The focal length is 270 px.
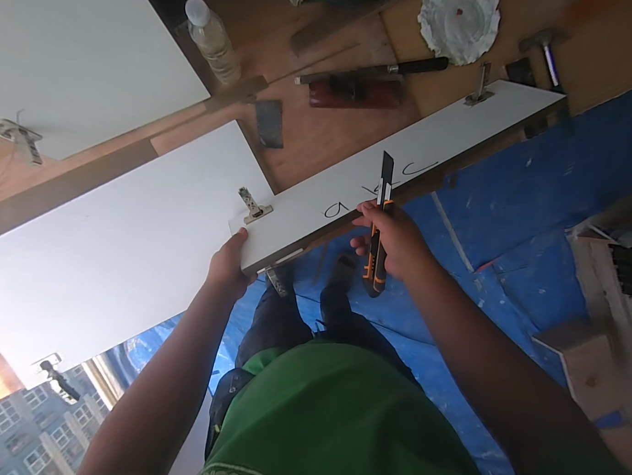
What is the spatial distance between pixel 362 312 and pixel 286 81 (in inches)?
42.33

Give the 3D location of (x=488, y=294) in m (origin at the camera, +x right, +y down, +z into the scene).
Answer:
(0.843, 0.276, 1.309)

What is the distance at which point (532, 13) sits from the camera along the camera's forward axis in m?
0.598

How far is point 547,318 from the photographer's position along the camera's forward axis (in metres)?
1.294

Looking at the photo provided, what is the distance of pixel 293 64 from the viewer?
57.0 centimetres

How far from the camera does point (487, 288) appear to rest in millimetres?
1307

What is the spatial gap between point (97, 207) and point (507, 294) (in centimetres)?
161.5

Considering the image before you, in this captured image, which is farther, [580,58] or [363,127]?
[580,58]

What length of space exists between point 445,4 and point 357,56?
22.3 cm

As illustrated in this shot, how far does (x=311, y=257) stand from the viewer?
1.231 m

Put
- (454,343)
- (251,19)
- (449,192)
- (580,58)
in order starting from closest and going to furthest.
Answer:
(454,343) < (251,19) < (580,58) < (449,192)

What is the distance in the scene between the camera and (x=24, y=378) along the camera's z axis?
1.927 ft

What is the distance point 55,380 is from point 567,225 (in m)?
1.933

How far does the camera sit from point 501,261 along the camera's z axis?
128.8 centimetres

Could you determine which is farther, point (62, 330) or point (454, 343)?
point (62, 330)

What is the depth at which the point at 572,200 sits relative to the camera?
1.228 metres

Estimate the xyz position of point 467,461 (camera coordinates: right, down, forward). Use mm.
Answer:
(161, 237, 283)

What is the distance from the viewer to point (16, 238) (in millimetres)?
540

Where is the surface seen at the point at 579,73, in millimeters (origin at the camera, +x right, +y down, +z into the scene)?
(645, -403, 657)

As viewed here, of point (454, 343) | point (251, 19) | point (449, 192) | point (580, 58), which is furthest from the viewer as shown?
point (449, 192)

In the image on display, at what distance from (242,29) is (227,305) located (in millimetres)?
555

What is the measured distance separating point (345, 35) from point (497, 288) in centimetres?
130.3
